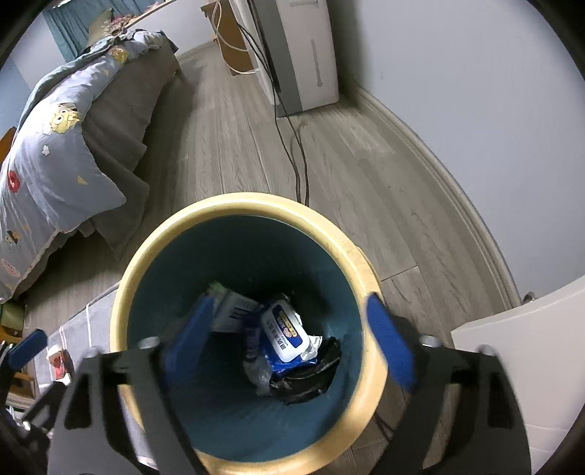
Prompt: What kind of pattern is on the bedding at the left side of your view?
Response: Colourful cartoon-like figures

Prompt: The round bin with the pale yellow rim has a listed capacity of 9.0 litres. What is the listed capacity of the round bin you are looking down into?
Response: Its listed capacity is 9.0 litres.

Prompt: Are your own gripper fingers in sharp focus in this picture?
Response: No, the gripper fingers look blurry while the scene behind them is clearer.

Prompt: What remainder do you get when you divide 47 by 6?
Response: 5

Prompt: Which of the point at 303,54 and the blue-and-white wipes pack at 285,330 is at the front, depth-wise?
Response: the blue-and-white wipes pack

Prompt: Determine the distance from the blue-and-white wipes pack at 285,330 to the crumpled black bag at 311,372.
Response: 80mm

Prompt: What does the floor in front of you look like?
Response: Greyish wood-look planks

